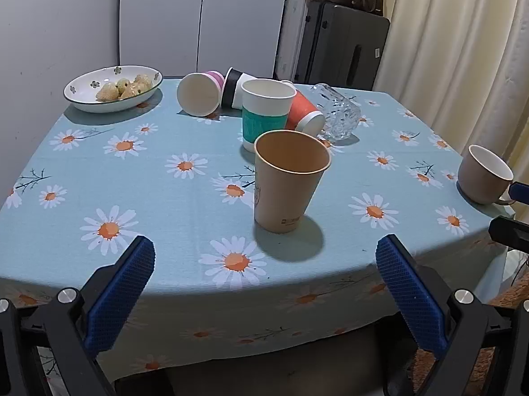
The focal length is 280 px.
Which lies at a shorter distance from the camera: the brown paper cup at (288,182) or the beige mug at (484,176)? brown paper cup
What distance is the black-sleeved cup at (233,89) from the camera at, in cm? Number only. 46.5
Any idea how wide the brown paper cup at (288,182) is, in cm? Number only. 5.8
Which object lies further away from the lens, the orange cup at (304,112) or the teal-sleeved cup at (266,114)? orange cup
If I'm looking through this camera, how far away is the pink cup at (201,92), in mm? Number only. 447
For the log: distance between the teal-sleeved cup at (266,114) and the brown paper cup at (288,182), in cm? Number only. 14.3
